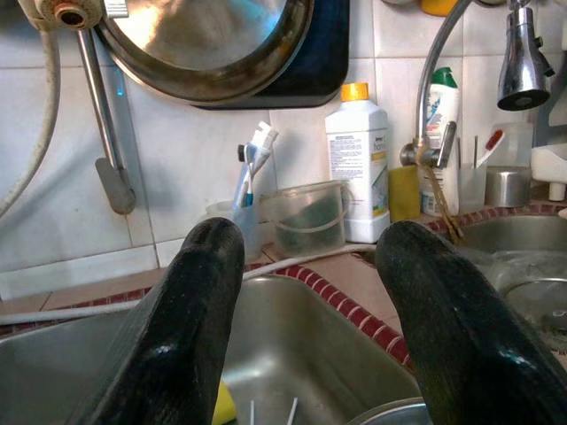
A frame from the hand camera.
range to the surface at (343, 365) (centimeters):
36.0
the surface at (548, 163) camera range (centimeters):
61.9
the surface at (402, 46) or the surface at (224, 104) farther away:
surface at (402, 46)
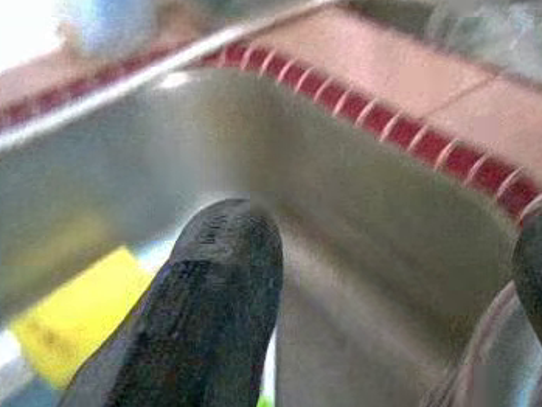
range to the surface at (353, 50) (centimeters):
39.6
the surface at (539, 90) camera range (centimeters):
32.4
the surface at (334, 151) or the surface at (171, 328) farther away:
surface at (334, 151)
